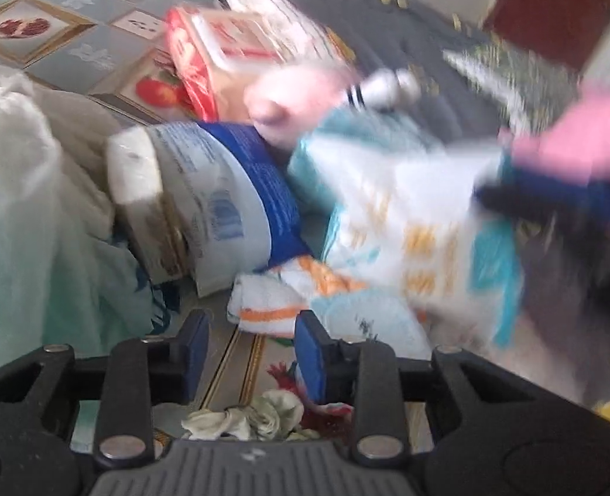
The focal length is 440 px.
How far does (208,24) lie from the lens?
37.8 cm

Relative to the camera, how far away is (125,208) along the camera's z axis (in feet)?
0.611

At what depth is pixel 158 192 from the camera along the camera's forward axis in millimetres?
189

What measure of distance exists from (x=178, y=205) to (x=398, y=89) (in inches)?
6.57

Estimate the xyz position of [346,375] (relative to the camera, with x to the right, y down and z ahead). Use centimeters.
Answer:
(1.0, 3.0, 10.2)

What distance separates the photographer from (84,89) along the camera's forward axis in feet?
1.088

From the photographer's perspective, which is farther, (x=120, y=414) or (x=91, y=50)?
(x=91, y=50)

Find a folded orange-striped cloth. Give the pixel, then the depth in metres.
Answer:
(271, 298), 0.239 metres

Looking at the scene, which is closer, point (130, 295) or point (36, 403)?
point (36, 403)

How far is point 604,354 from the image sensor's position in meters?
0.332

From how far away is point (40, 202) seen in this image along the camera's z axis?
0.141 m

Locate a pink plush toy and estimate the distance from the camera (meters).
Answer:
(295,99), 0.288 meters

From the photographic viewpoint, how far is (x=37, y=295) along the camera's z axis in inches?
5.17

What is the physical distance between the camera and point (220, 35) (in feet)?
1.212

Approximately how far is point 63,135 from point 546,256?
1.372ft

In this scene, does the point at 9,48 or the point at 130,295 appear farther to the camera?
the point at 9,48

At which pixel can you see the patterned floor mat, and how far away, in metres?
(26,29), 0.353 metres

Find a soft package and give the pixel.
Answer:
[418,228]

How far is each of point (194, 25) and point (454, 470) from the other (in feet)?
1.392

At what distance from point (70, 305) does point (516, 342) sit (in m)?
0.276

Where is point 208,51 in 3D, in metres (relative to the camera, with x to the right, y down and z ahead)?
(-0.083, -0.173, 0.353)
